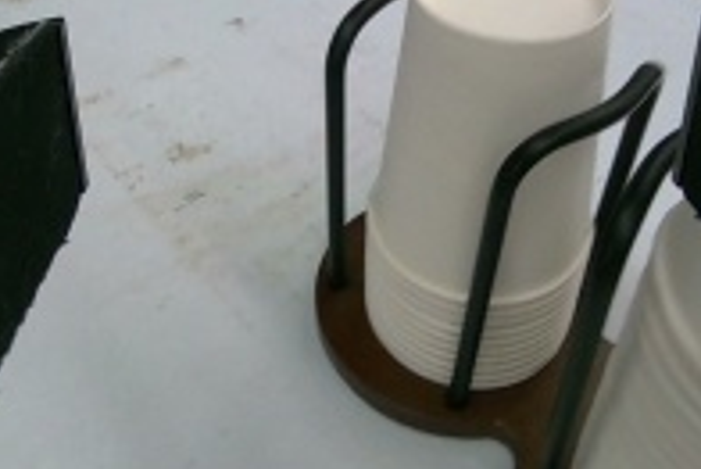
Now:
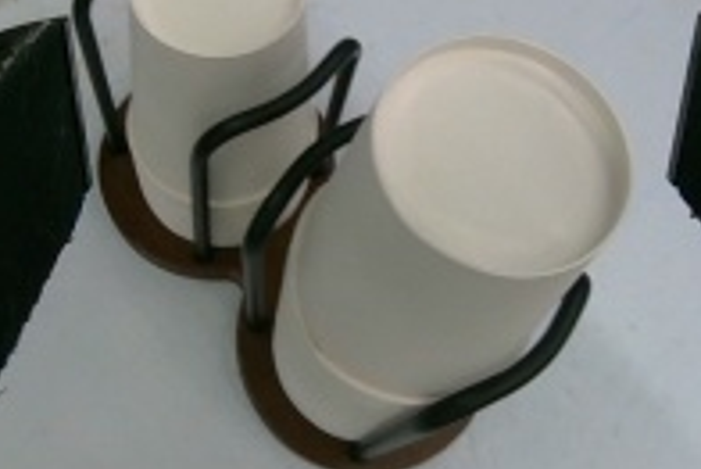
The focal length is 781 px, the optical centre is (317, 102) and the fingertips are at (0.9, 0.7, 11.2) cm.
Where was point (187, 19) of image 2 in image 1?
[477, 15]
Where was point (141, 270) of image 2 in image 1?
[374, 428]
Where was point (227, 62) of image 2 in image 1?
[539, 51]
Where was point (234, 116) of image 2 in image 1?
[537, 134]
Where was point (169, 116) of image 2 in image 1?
[454, 155]
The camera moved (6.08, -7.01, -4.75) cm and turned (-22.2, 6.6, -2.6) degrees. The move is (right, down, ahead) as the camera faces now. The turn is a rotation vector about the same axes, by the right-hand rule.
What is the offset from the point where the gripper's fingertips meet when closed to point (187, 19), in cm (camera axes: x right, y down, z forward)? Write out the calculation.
Same point in image 1: (477, 15)
Lens distortion: small
With the camera's turn undone = (477, 15) rotated by (22.2, -6.6, 2.6) degrees = (410, -312)
Shift in y = -312 - 19 = -331 px
Pixels from centre = -312 - 102 = -414 px
Depth = (focal length * move down - pixels from centre * move ahead) / shift = (781 * (-7.01) - (-414) * (-4.75)) / (-331) = (-5474.81 - 1966.5) / (-331) = -7441.31 / (-331) = 22.5 cm
Right of the camera = (x - centre x) * depth / focal length = (187 - 317) * 22.5 / 781 = -3.7 cm
Down from the camera = (y - centre y) * depth / focal length = (19 - 102) * 22.5 / 781 = -2.4 cm
From the fingertips = (right, down, depth) - fingertips = (-3.7, -2.4, 22.5) - (0.9, 0.7, 11.2) = (-4.6, -3.1, 11.3) cm
Between the fingers? no
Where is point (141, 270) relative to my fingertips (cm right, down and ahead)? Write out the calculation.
Same point in image 1: (374, 428)
Lens distortion: small
With the camera's turn undone = (374, 428) rotated by (22.2, -6.6, 2.6) degrees = (275, 108)
Shift in y = 108 - 270 = -162 px
Pixels from centre = 108 - 102 = 6 px
Depth = (focal length * move down - pixels from centre * move ahead) / shift = (781 * (-7.01) - 6 * (-4.75)) / (-162) = (-5474.81 - (-28.5)) / (-162) = -5446.31 / (-162) = 33.6 cm
Right of the camera = (x - centre x) * depth / focal length = (141 - 317) * 33.6 / 781 = -7.6 cm
Down from the camera = (y - centre y) * depth / focal length = (270 - 102) * 33.6 / 781 = 7.2 cm
From the fingertips = (right, down, depth) - fingertips = (-7.6, 7.2, 33.6) - (0.9, 0.7, 11.2) = (-8.5, 6.5, 22.4) cm
Between the fingers? no
